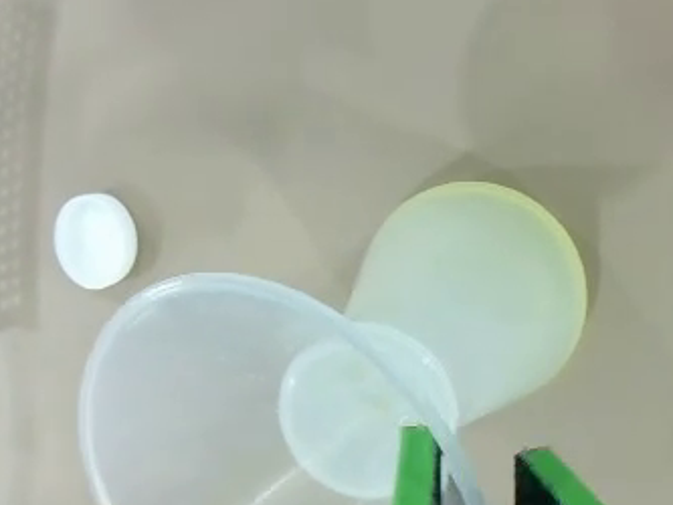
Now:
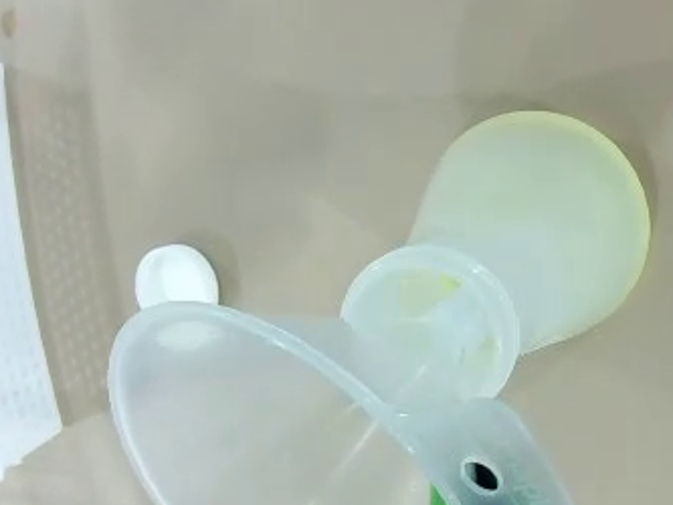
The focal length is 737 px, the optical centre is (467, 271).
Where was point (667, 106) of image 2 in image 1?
[629, 210]
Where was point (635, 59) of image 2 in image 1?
[612, 156]
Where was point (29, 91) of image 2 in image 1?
out of view
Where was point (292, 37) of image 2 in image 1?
[277, 23]
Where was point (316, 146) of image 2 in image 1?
[272, 142]
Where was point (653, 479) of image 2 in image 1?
out of view
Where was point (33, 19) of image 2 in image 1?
out of view
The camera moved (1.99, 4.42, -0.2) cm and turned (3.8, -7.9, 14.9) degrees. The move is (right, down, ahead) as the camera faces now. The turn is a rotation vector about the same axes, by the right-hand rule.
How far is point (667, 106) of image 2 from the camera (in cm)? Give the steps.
Match in image 1: (629, 210)
Lens distortion: too large to triangulate
Depth by eye ≈ 31.7 cm
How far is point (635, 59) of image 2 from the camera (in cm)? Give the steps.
Match in image 1: (612, 156)
Lens distortion: too large to triangulate
Depth by eye ≈ 31.7 cm
